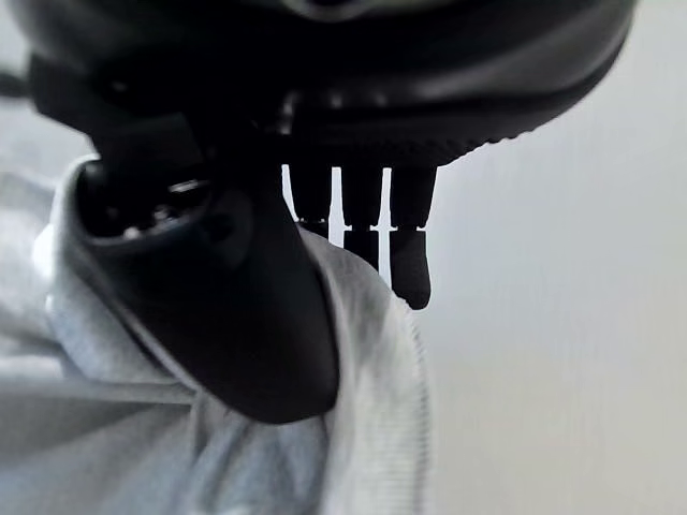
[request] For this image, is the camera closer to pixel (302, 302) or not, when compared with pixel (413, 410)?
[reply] Yes.
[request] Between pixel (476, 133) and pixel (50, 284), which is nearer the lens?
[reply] Pixel (476, 133).
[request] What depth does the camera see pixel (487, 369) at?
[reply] Approx. 16.0 in.
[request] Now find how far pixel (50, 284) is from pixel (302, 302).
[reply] Approx. 3.4 in.
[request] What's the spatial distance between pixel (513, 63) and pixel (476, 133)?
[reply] Approx. 0.6 in.
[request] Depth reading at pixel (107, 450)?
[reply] Approx. 4.4 in.
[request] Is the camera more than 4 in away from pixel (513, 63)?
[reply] No.
